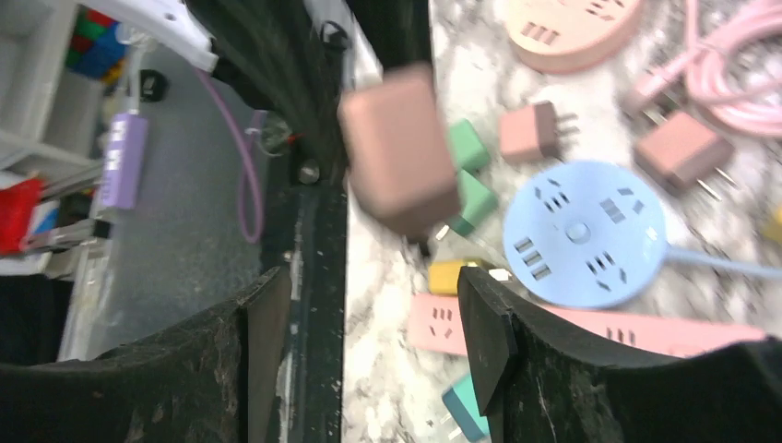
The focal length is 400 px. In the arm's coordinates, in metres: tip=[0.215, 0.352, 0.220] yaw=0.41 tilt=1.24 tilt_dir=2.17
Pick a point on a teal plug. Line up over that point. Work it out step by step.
Teal plug: pixel (470, 157)
Spot straight below the gripper: (509, 316)
Error right in the picture ≈ -0.013 m
Error up in the picture ≈ 0.135 m
Picture right, in the arm's axes = (cos(yaw), sin(yaw)) = (cos(0.41), sin(0.41)) = (0.917, 0.399)
Picture up, in the arm's axes = (-sin(yaw), cos(yaw)) = (-0.399, 0.917)
Move = error right · picture right + error up · picture up = -0.013 · (0.917, 0.399) + 0.135 · (-0.399, 0.917) = (-0.066, 0.119) m
Target = tip + move = (0.215, 0.352) + (-0.066, 0.119) = (0.149, 0.471) m
Distance to move = √((-0.066)² + 0.119²) = 0.136 m
Lined up to begin with (within 0.02 m)? 0.136 ≥ 0.02, so no
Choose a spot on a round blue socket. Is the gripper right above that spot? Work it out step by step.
Round blue socket: pixel (585, 242)
Spot straight below the gripper: (509, 316)
Error right in the picture ≈ 0.065 m
Error up in the picture ≈ 0.045 m
Picture right, in the arm's axes = (cos(yaw), sin(yaw)) = (cos(0.41), sin(0.41)) = (0.917, 0.399)
Picture up, in the arm's axes = (-sin(yaw), cos(yaw)) = (-0.399, 0.917)
Move = error right · picture right + error up · picture up = 0.065 · (0.917, 0.399) + 0.045 · (-0.399, 0.917) = (0.042, 0.067) m
Target = tip + move = (0.215, 0.352) + (0.042, 0.067) = (0.257, 0.419) m
Distance to move = √(0.042² + 0.067²) = 0.079 m
Lined up (within 0.02 m)? 0.079 ≥ 0.02, so no
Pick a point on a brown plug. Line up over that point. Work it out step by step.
Brown plug: pixel (403, 171)
Spot straight below the gripper: (509, 316)
Error right in the picture ≈ 0.033 m (measured parallel to the ground, though from here the point appears left of the landing spot)
Error up in the picture ≈ 0.017 m
Picture right, in the arm's axes = (cos(yaw), sin(yaw)) = (cos(0.41), sin(0.41)) = (0.917, 0.399)
Picture up, in the arm's axes = (-sin(yaw), cos(yaw)) = (-0.399, 0.917)
Move = error right · picture right + error up · picture up = 0.033 · (0.917, 0.399) + 0.017 · (-0.399, 0.917) = (0.023, 0.029) m
Target = tip + move = (0.215, 0.352) + (0.023, 0.029) = (0.238, 0.381) m
Distance to move = √(0.023² + 0.029²) = 0.037 m
Lined up to begin with (within 0.02 m)? 0.037 ≥ 0.02, so no
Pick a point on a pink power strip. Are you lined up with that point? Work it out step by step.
Pink power strip: pixel (674, 337)
Spot straight below the gripper: (509, 316)
Error right in the picture ≈ 0.106 m
Error up in the picture ≈ -0.022 m
Picture right, in the arm's axes = (cos(yaw), sin(yaw)) = (cos(0.41), sin(0.41)) = (0.917, 0.399)
Picture up, in the arm's axes = (-sin(yaw), cos(yaw)) = (-0.399, 0.917)
Move = error right · picture right + error up · picture up = 0.106 · (0.917, 0.399) + (-0.022) · (-0.399, 0.917) = (0.106, 0.022) m
Target = tip + move = (0.215, 0.352) + (0.106, 0.022) = (0.321, 0.374) m
Distance to move = √(0.106² + 0.022²) = 0.108 m
Lined up (within 0.02 m)? 0.108 ≥ 0.02, so no
